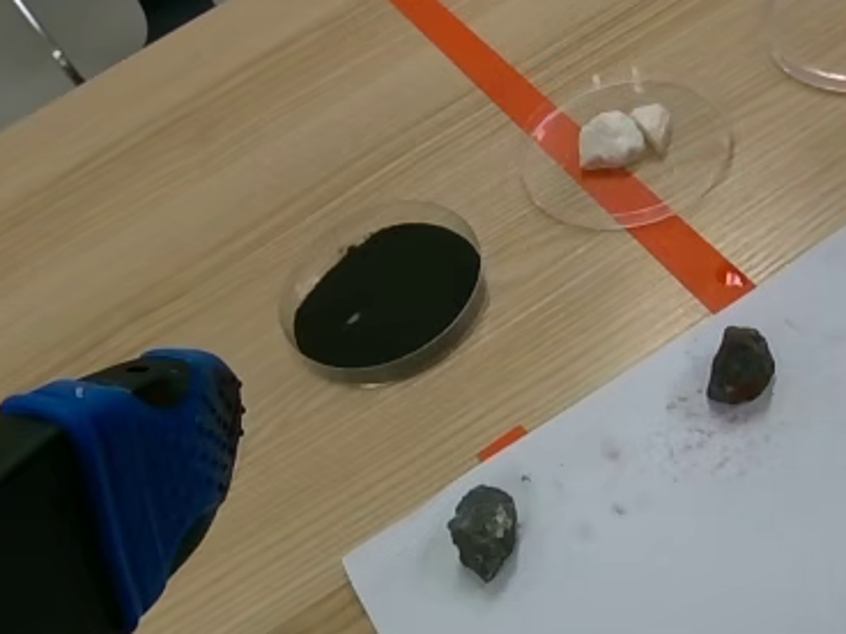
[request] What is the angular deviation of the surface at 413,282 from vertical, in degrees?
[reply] approximately 88°
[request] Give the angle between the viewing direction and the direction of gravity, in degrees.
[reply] approximately 42°
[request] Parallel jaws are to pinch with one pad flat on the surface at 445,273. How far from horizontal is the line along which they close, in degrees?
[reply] approximately 86°
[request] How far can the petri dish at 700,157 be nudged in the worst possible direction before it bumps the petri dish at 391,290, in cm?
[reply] approximately 3 cm
